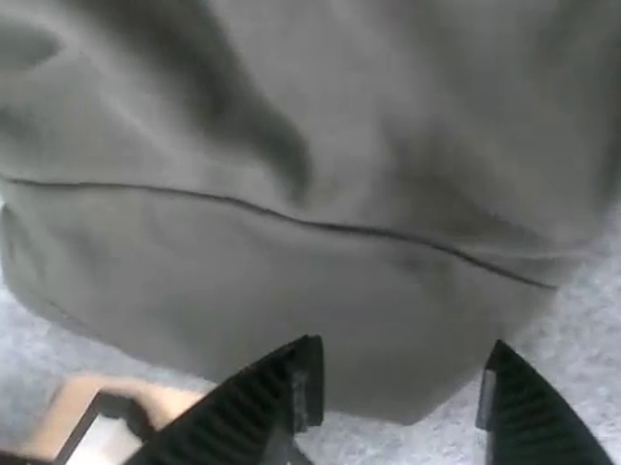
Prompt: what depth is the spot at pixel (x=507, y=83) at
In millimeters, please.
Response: 111 millimeters

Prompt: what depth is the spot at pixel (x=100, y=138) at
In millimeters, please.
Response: 137 millimeters

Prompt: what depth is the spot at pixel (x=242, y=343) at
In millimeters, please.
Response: 160 millimeters

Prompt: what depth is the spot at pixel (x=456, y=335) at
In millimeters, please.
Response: 144 millimeters

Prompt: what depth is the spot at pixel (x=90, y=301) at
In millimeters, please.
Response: 162 millimeters

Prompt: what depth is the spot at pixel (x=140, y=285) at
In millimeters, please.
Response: 158 millimeters

